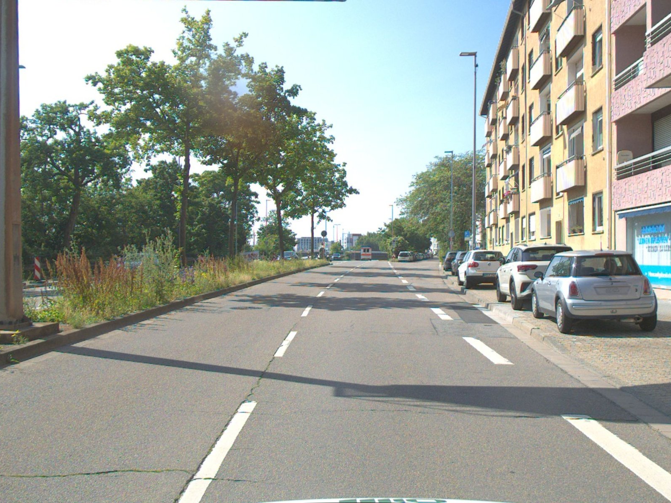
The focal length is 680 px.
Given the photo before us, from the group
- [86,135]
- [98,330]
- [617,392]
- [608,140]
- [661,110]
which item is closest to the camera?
[617,392]

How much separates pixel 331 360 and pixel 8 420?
448 centimetres

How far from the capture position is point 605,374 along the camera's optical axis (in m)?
8.63

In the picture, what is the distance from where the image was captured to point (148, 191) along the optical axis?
5788 cm

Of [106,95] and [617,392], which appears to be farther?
[106,95]

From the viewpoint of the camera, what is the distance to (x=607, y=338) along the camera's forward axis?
11239 millimetres

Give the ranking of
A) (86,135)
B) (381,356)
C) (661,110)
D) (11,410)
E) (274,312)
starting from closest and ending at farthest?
(11,410) → (381,356) → (274,312) → (661,110) → (86,135)

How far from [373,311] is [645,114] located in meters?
11.8

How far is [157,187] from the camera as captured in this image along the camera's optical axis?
213ft

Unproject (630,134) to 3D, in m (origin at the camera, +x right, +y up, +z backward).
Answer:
(9.69, 3.66, -21.91)

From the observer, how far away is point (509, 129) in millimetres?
46087

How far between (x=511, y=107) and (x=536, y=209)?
8847 mm

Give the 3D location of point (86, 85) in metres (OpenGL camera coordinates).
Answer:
(-7.87, 5.01, -21.66)

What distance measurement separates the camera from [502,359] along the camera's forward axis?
974cm

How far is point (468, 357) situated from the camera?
389 inches

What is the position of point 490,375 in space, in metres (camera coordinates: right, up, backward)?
(1.97, -1.50, -8.53)

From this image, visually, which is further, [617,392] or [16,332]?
[16,332]

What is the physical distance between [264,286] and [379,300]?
8017mm

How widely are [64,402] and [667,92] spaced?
17208 mm

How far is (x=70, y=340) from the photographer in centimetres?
1079

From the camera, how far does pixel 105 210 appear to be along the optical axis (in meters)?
49.3

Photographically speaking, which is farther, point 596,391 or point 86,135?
point 86,135

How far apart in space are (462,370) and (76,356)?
531 cm
